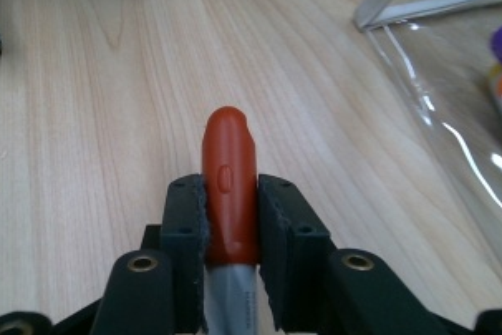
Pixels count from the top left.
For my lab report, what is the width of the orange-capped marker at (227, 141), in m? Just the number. 0.013
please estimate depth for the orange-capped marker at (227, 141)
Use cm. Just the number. 10.3
